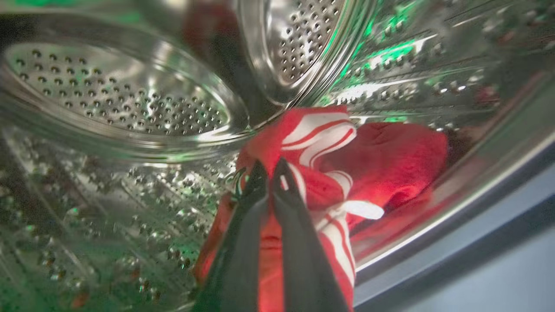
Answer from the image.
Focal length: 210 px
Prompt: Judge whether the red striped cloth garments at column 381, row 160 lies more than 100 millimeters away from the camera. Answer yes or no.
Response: Yes.

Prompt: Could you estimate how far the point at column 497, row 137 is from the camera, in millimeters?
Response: 154 millimeters.

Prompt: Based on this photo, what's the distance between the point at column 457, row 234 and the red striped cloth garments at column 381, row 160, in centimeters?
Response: 8.4 centimeters.

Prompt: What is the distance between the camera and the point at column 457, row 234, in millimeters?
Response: 147 millimeters.

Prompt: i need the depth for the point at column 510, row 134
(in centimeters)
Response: 14.6 centimeters.

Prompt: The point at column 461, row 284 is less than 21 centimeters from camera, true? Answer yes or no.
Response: Yes.

